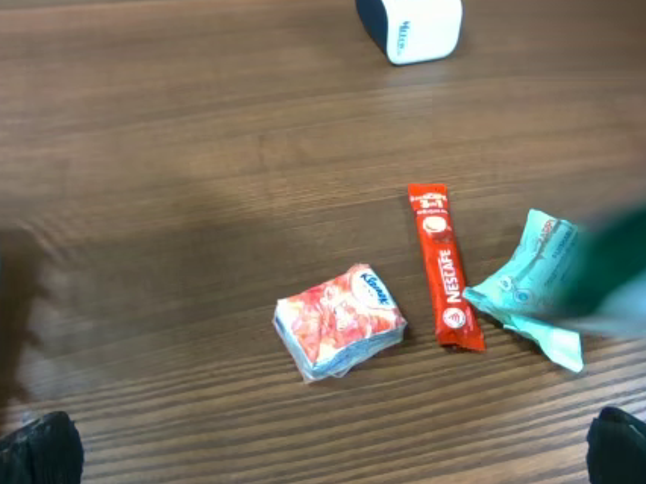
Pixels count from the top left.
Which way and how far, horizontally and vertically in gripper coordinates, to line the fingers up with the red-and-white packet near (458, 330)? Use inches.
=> 3.1in right, 4.3in down.
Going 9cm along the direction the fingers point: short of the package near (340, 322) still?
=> Yes.
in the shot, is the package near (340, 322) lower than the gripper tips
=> No.
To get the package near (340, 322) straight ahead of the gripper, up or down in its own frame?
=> Down.
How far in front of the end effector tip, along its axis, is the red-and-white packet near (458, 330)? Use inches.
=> 7.9in.
